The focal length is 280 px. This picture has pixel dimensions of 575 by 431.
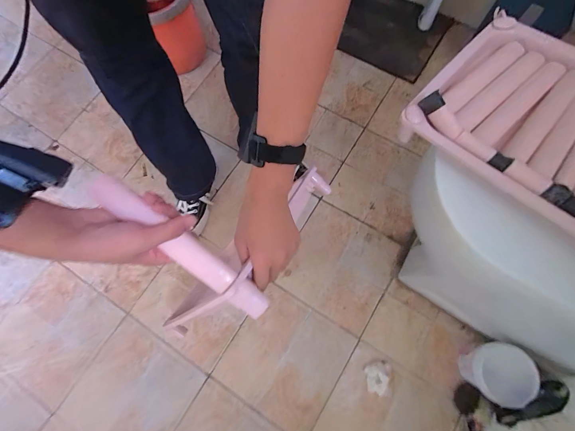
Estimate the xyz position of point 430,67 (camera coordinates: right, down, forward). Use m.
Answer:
(0.513, -0.531, 1.003)

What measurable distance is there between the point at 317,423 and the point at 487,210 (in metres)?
0.65

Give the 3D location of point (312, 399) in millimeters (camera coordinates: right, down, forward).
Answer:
(64, 474, 720)

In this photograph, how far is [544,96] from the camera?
0.45 metres

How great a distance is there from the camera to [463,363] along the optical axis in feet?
2.30

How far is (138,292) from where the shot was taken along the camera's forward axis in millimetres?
822

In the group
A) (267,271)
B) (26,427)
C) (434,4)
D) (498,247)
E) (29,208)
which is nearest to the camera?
(29,208)

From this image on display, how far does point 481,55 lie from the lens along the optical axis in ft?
1.56

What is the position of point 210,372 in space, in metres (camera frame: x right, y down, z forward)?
(-0.207, 0.425, 0.755)

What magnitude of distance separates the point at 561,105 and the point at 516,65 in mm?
94

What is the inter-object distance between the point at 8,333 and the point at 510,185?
1.24 m

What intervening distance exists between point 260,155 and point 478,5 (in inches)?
39.40

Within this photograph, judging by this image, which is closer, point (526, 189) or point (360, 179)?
point (526, 189)

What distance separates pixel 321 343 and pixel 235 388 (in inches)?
10.07

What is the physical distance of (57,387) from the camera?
2.449 ft

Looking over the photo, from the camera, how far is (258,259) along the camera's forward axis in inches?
13.69

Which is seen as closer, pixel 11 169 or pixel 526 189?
pixel 11 169

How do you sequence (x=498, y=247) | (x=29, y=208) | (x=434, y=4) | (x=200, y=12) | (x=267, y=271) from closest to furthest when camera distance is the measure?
1. (x=29, y=208)
2. (x=267, y=271)
3. (x=498, y=247)
4. (x=434, y=4)
5. (x=200, y=12)

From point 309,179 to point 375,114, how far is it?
604mm

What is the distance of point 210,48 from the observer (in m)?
1.06

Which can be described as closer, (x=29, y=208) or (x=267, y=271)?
(x=29, y=208)

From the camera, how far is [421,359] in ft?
2.43

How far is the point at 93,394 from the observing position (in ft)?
2.43
